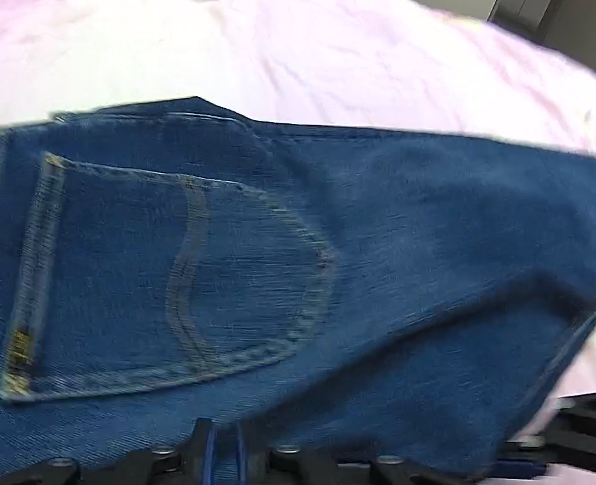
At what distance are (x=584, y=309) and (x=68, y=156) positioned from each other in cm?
38.4

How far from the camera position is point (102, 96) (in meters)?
0.338

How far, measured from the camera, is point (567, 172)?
1.639 ft

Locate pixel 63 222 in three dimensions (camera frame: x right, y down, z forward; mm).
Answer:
(-114, -13, 210)

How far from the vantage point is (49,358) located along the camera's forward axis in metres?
0.175

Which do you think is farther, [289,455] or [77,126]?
[77,126]

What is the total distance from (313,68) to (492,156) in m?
0.199

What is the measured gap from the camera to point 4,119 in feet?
0.950

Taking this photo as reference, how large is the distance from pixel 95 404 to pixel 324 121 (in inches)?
12.10

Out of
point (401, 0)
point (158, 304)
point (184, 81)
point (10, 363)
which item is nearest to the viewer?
point (10, 363)

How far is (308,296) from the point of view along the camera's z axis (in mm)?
248

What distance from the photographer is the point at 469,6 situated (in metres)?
1.745

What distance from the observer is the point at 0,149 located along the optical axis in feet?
0.714

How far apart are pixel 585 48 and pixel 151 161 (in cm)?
284.9

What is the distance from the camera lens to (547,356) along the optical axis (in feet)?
0.935

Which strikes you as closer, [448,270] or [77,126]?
[77,126]

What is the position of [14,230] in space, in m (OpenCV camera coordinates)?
(-0.134, -0.010, 0.196)

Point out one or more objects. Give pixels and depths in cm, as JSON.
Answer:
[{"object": "pants", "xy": [289, 287], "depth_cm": 24.8}, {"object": "bed", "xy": [37, 24], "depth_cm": 38.3}]
